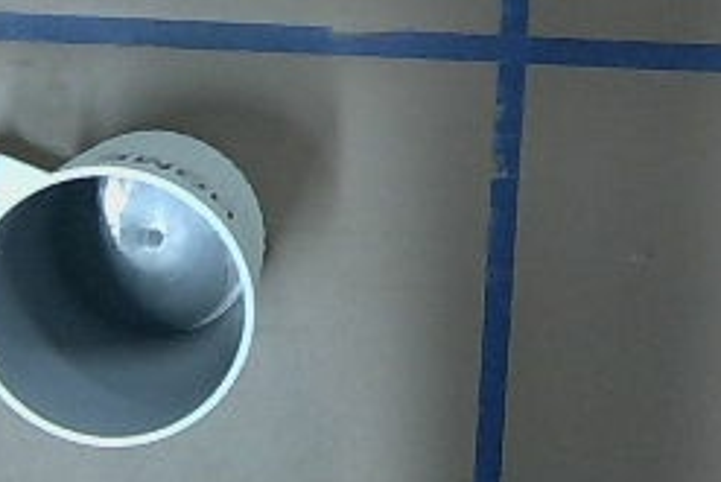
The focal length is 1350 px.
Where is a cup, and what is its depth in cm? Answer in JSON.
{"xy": [109, 267], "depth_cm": 48.4}
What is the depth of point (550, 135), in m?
0.480
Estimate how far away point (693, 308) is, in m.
0.491
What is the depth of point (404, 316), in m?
0.489
